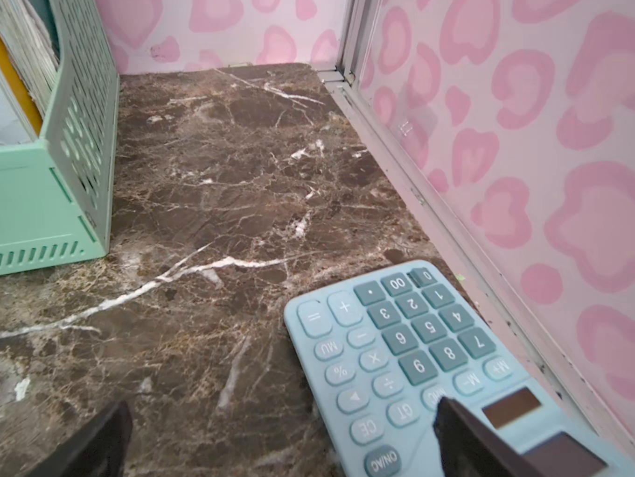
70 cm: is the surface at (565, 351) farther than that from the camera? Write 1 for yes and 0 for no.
0
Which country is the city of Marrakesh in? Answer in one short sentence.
Marrakesh is in Morocco.
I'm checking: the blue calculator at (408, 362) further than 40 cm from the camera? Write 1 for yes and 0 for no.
0
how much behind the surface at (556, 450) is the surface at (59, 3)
4.2 cm
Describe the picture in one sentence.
A light blue calculator lies on a dark brown marbled surface near a pale green plastic basket, with pink-patterned panels behind and to the right.
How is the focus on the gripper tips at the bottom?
The dark gripper tips at the bottom edge look blurry.
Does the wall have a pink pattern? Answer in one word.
Yes
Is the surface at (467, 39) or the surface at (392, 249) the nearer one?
the surface at (392, 249)
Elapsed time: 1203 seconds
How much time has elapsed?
1203 seconds
